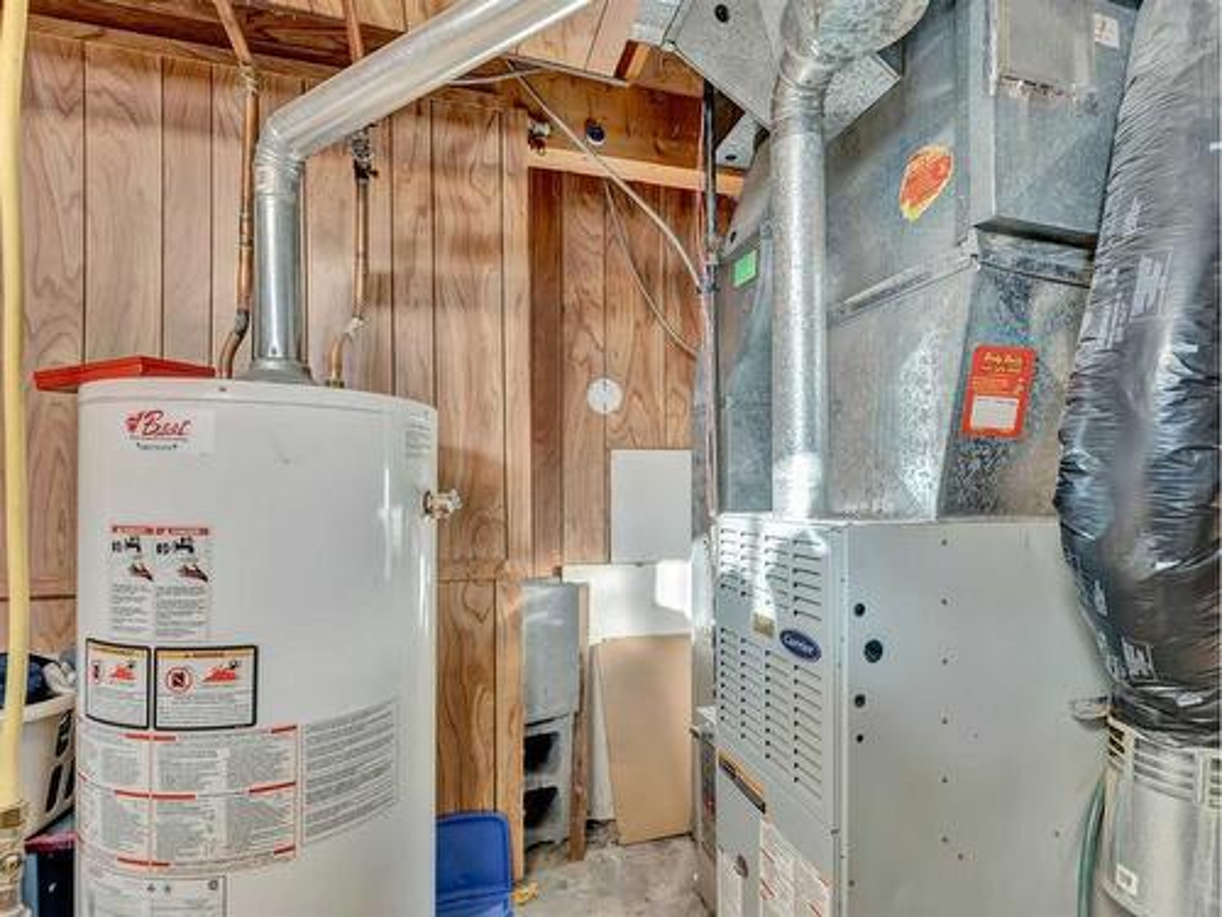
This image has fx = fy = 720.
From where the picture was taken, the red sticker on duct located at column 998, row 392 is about one thousand seventy-four millimetres away.
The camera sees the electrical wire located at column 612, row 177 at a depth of one thousand nine hundred fifty-two millimetres.
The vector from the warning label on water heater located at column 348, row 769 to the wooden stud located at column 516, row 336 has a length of one thousand seventy-five millimetres.
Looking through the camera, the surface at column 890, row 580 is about nine hundred thirty-six millimetres away.
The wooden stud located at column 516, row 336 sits one thousand eight hundred five millimetres from the camera.
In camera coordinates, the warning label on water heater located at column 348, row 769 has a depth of one thousand sixty millimetres.
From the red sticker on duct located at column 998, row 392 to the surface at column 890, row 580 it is three hundred sixty-one millimetres.
